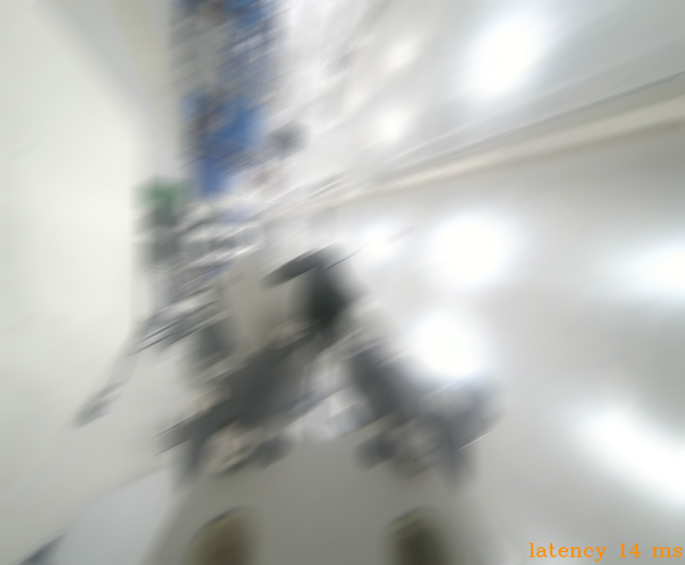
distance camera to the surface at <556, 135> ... 1.68m
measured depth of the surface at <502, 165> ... 2.27m
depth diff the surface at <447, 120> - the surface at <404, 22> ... -0.87m
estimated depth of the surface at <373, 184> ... 3.83m
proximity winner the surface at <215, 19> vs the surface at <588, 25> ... the surface at <588, 25>
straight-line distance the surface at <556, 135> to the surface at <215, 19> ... 4.87m
